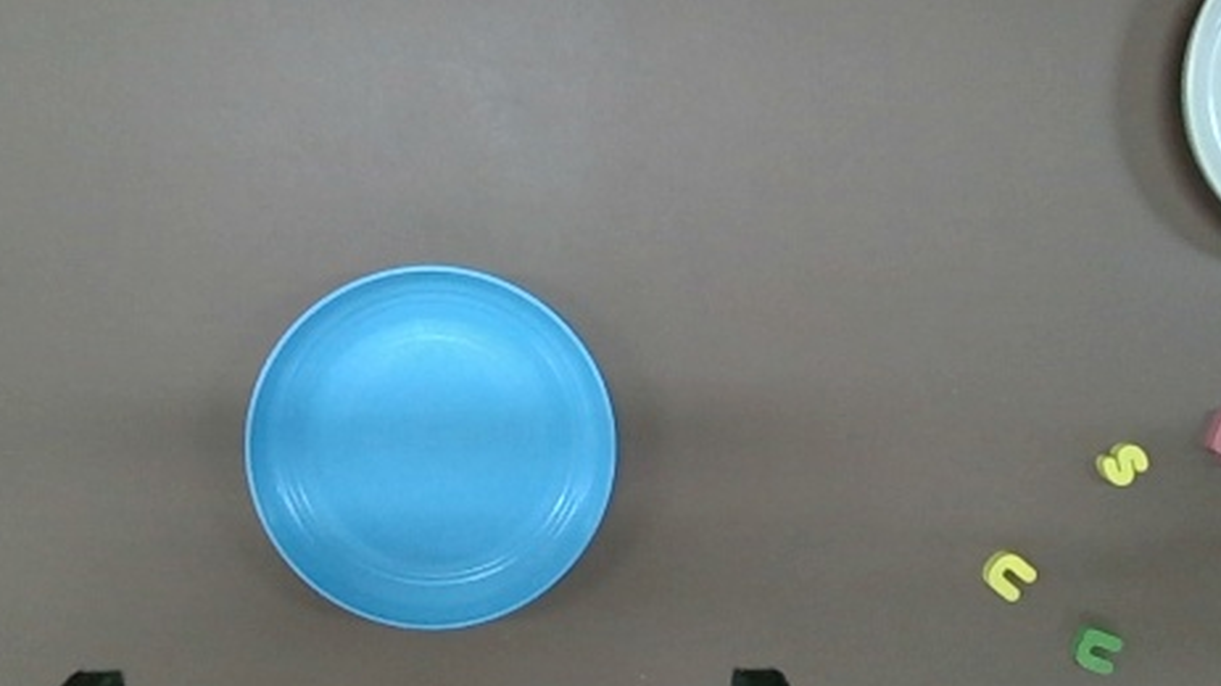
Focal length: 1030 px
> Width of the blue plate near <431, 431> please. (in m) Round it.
Close to 0.20 m.
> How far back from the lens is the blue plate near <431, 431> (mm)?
564 mm.
